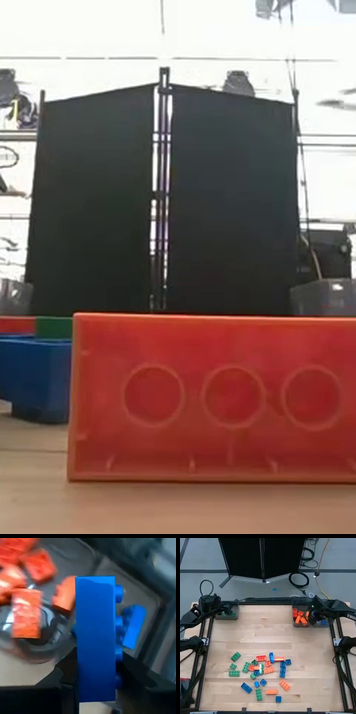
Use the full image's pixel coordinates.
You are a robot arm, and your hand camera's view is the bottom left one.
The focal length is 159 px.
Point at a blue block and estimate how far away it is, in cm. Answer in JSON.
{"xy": [95, 637], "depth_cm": 8.1}
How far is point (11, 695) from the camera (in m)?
0.034
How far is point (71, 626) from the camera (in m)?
0.238
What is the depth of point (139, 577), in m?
0.263
